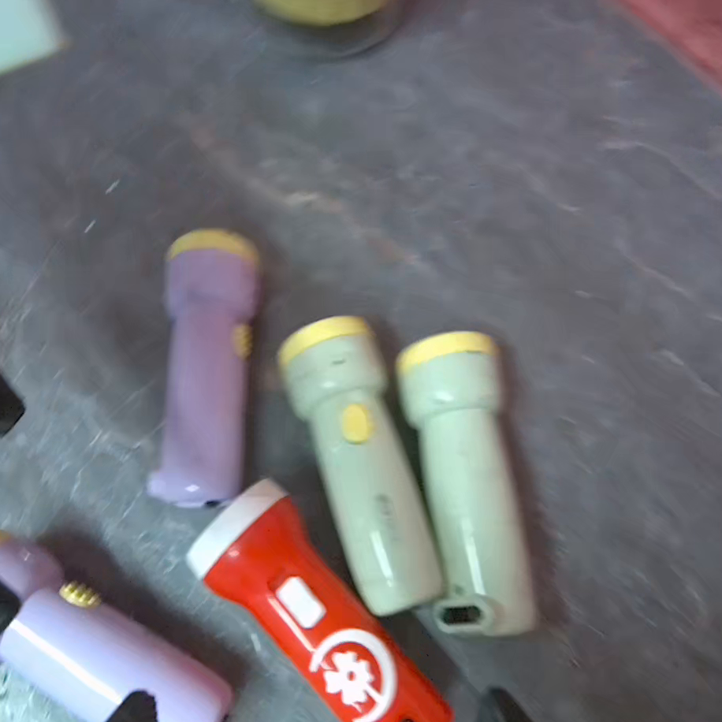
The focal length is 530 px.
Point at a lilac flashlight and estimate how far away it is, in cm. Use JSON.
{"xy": [214, 259], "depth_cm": 25.0}
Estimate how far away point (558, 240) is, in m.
0.308
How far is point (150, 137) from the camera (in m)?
0.336
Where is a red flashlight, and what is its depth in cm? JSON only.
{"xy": [256, 561], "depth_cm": 20.4}
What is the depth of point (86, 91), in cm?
35.0
